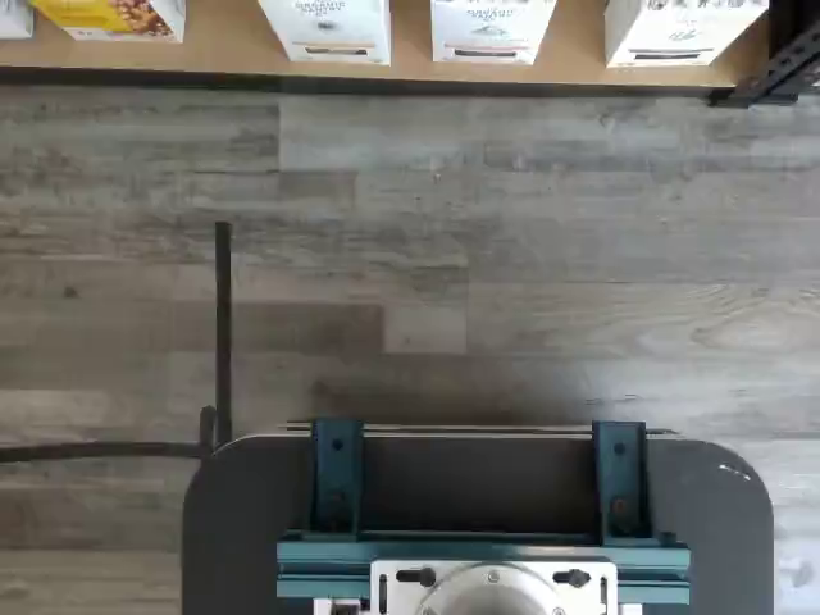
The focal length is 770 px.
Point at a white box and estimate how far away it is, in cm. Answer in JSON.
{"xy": [650, 32], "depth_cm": 80.6}
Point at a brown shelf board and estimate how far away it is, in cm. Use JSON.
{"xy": [228, 35], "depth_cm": 92.8}
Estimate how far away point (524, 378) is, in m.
0.99
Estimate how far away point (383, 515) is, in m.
0.65
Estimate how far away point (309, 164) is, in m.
1.00
